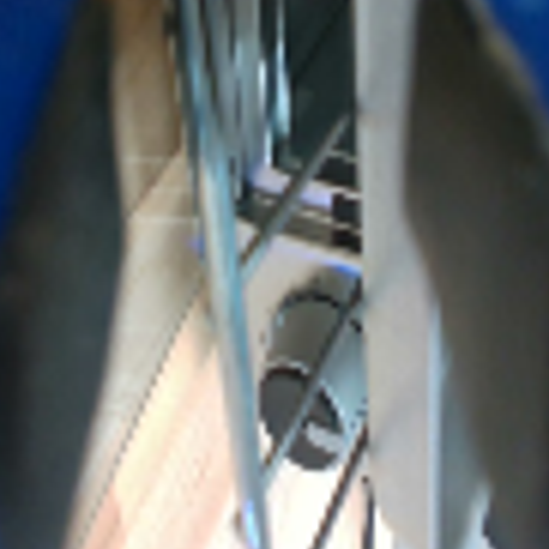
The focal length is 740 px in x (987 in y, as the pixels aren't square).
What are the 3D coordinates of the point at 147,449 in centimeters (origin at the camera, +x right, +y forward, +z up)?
(-4.4, 25.8, -4.6)

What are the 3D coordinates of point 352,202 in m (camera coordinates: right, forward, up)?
(0.024, 0.233, 0.017)

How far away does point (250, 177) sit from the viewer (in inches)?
9.26

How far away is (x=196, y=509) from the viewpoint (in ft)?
0.983

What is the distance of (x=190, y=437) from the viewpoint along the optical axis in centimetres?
28.4

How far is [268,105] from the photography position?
23.1cm

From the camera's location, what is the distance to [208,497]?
0.308 metres

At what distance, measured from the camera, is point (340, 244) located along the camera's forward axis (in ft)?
0.767

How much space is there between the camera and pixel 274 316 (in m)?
0.251

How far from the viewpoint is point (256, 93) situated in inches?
8.90

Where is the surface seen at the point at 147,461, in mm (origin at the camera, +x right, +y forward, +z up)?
(-44, 260, -49)

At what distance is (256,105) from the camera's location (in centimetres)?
22.7
